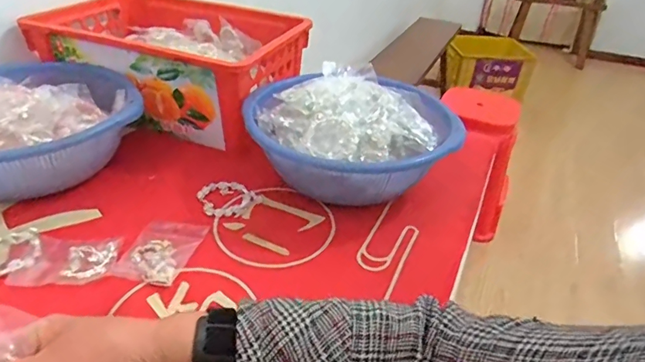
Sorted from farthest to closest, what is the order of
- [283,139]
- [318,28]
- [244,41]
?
[318,28] → [244,41] → [283,139]

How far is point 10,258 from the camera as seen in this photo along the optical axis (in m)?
0.466

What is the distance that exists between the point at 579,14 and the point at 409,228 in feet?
6.765

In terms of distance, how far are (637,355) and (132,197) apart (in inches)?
20.36

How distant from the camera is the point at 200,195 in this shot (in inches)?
22.46

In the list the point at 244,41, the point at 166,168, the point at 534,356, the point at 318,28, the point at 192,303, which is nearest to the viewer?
the point at 534,356

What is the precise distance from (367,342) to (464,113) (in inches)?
53.18

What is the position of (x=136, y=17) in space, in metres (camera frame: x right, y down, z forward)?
(-0.316, -0.278, 0.788)

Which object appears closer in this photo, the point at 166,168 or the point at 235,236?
the point at 235,236

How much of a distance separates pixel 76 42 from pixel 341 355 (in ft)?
1.893

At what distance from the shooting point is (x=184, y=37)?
760 millimetres

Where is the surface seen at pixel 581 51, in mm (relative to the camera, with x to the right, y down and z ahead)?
(1411, -708, 2523)

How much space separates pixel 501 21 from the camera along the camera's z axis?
8.583 ft

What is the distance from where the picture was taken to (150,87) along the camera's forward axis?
63.7cm

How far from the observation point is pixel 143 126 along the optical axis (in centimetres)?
69.3

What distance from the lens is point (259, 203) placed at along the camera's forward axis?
1.870 feet

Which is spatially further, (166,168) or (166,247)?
(166,168)

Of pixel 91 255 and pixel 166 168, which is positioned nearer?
pixel 91 255

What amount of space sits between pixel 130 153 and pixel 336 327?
443 mm

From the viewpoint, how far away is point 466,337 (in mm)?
312

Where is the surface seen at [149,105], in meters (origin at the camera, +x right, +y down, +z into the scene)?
(-0.245, -0.107, 0.656)

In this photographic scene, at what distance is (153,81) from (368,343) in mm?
472

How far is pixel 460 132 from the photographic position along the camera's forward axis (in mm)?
568
